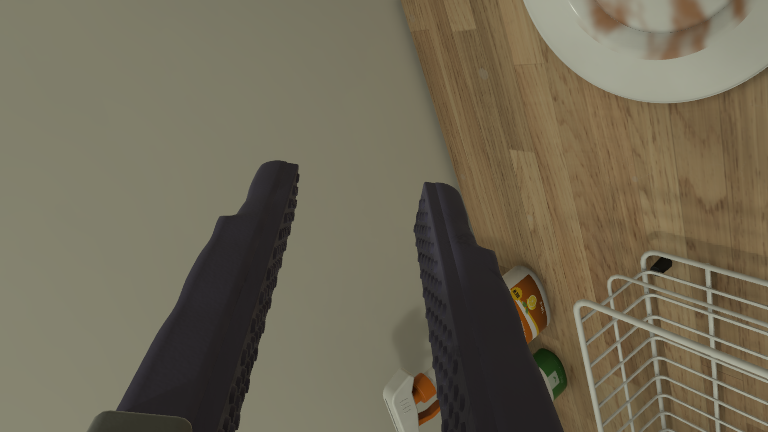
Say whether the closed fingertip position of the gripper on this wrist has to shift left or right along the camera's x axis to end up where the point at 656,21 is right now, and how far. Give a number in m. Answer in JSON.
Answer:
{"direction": "right", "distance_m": 0.227}

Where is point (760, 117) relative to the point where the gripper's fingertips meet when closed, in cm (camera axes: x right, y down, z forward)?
(29.7, -7.0, 25.7)

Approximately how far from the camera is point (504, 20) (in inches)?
22.73

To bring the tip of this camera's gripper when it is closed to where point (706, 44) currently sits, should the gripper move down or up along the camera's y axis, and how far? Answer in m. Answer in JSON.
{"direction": "up", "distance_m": 0.122}

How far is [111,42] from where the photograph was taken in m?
0.53

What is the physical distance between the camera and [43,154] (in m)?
0.52

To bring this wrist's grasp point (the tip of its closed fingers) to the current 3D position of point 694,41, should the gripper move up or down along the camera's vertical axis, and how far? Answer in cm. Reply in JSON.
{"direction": "up", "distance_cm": 12.7}

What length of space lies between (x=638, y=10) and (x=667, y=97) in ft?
0.25

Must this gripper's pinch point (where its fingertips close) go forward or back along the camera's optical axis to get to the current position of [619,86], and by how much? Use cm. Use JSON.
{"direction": "forward", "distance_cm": 31.2}

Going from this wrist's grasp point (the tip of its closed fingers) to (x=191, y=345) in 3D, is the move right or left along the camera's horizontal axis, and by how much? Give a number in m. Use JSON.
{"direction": "left", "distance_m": 0.023}

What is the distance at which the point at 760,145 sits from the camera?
0.43 m

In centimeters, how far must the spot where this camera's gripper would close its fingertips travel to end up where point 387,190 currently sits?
57.5

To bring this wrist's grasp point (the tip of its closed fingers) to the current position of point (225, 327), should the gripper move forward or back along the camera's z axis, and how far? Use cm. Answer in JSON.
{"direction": "back", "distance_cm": 7.5}

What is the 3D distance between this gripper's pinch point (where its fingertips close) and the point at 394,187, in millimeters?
581

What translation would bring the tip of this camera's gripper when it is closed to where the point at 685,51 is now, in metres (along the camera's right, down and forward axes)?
(0.240, -0.121, 0.257)

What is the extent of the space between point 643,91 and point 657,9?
0.07m

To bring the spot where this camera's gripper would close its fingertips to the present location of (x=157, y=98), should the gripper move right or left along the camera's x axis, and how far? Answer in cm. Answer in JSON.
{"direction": "left", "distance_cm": 22.4}

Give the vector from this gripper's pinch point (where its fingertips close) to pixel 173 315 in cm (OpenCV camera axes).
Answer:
(-2.8, 2.3, -7.4)

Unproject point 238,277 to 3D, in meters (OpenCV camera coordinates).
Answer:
(-0.028, 0.012, 0.106)

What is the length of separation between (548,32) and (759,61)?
0.18 metres
